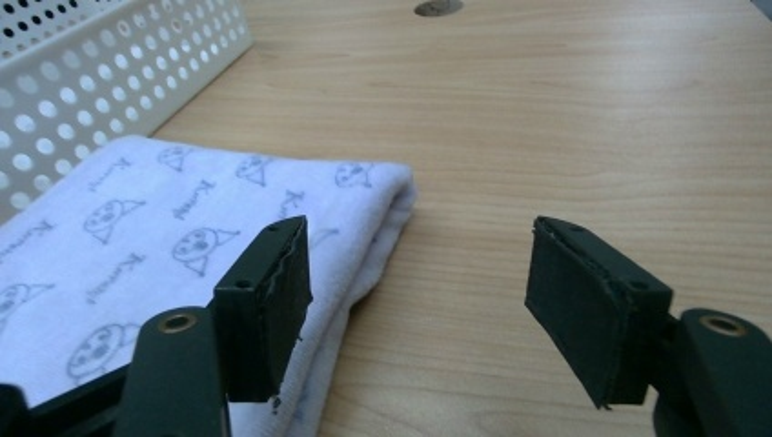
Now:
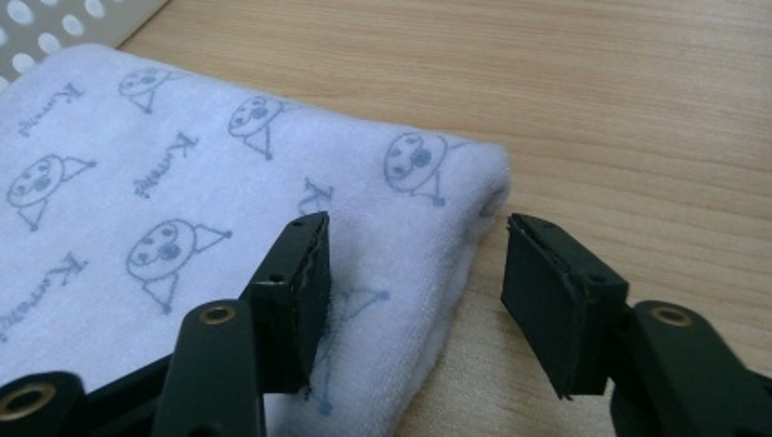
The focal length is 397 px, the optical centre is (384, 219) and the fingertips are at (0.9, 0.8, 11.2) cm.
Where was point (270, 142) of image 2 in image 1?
[264, 177]
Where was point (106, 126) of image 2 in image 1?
[151, 181]
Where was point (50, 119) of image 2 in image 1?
[109, 179]
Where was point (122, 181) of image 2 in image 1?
[164, 210]
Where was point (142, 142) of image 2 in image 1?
[177, 188]
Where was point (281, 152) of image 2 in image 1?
[271, 180]
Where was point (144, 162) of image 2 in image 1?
[179, 199]
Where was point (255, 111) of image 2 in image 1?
[254, 162]
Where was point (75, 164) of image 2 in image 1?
[131, 204]
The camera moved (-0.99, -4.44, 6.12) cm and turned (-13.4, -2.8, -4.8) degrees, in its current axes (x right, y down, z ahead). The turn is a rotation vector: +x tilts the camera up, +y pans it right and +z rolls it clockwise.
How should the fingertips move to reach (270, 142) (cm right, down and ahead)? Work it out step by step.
Same point in image 1: (264, 177)
Lens distortion: small
Without the rotation = (264, 177) rotated by (13.4, 2.8, 4.8) degrees = (287, 70)
Disparity in y = 70 - 142 = -72 px
Pixels from centre = 70 - 219 = -149 px
Depth = (focal length * move down - pixels from centre * move ahead) / disparity = (397 * (-4.44) - (-149) * 6.12) / (-72) = (-1762.68 - (-911.88)) / (-72) = -850.8 / (-72) = 11.8 cm
Right of the camera = (x - centre x) * depth / focal length = (270 - 384) * 11.8 / 397 = -3.4 cm
Down from the camera = (y - centre y) * depth / focal length = (142 - 219) * 11.8 / 397 = -2.3 cm
From the fingertips = (right, down, depth) - fingertips = (-3.4, -2.3, 11.8) - (0.9, 0.8, 11.2) = (-4.3, -3.1, 0.6) cm
Would the fingertips close on that exact spot? no
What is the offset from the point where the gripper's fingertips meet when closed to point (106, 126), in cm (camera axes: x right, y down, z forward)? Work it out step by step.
Same point in image 1: (151, 181)
Lens distortion: small
Without the rotation = (151, 181) rotated by (13.4, 2.8, 4.8) degrees = (172, 66)
Disparity in x = 172 - 106 = 66 px
Pixels from centre = 172 - 384 = -212 px
Depth = (focal length * move right - pixels from centre * move ahead) / disparity = (397 * (-0.99) - (-212) * 6.12) / 66 = (-393.03 - (-1297.44)) / 66 = 904.41 / 66 = 13.7 cm
Right of the camera = (x - centre x) * depth / focal length = (106 - 384) * 13.7 / 397 = -9.6 cm
Down from the camera = (y - centre y) * depth / focal length = (126 - 219) * 13.7 / 397 = -3.2 cm
From the fingertips = (right, down, depth) - fingertips = (-9.6, -3.2, 13.7) - (0.9, 0.8, 11.2) = (-10.5, -4.0, 2.5) cm
Would the fingertips close on that exact spot? no
